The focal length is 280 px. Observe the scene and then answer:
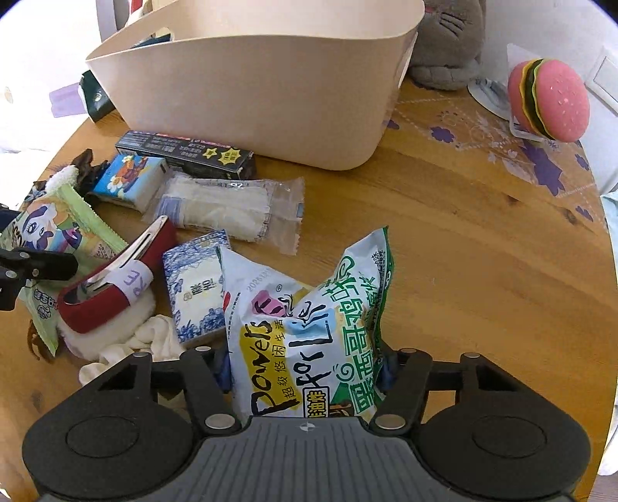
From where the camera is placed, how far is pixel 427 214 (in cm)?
19.7

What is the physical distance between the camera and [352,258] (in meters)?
0.11

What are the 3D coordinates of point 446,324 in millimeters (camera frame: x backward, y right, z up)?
(-166, 90, -37)

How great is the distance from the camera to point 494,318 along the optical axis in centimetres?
16.3

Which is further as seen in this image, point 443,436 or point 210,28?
point 210,28

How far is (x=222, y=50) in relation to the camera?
0.12 meters

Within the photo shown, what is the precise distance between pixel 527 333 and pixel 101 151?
0.44 metres

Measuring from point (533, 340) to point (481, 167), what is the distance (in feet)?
0.50

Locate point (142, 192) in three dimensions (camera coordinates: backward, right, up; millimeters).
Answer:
(-194, -124, 57)

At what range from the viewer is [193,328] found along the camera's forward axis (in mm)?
145

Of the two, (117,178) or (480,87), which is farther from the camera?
(480,87)

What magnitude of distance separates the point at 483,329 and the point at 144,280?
0.21m

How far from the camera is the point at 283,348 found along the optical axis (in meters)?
0.09

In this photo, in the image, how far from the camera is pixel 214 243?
0.555 ft

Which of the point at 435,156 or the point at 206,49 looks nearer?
the point at 206,49

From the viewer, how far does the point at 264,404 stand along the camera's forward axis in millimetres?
90

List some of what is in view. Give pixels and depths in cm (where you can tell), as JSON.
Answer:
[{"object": "wooden table", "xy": [483, 216], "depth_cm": 19.4}, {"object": "white-green crisp packet", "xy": [309, 332]}, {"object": "grey plush cat", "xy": [448, 43], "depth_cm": 21.4}, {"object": "pink burger toy", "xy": [550, 102]}]

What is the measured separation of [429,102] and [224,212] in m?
0.24
